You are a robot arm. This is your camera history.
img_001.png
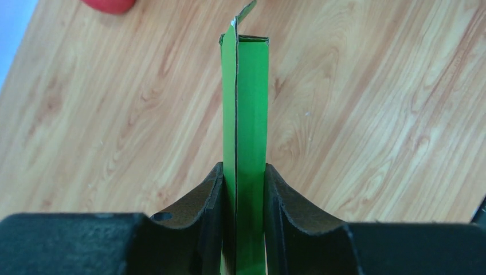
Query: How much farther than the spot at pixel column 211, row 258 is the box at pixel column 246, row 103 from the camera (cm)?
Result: 3.8
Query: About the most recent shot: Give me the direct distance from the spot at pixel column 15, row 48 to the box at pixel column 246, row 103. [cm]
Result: 57.9
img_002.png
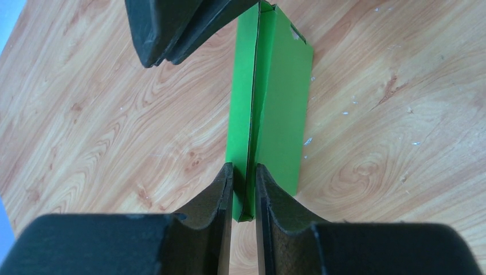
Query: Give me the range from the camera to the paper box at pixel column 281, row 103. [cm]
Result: 16.4
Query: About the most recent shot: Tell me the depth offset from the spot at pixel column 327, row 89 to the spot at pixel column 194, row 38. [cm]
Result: -11.0
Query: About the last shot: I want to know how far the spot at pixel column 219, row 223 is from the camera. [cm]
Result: 6.8
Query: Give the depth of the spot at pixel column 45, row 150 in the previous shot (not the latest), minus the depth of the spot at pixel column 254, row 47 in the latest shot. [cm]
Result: 26.2
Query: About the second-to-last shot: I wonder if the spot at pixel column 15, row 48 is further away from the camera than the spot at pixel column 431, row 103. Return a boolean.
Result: true
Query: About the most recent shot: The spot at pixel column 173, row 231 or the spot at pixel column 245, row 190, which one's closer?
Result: spot at pixel column 173, row 231
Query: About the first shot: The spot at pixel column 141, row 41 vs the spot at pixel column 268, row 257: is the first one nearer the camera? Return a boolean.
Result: false
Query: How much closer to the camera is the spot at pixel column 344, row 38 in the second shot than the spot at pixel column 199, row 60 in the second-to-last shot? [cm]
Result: 11.2
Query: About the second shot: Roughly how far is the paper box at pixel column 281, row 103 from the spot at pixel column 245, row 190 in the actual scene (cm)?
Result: 6.2
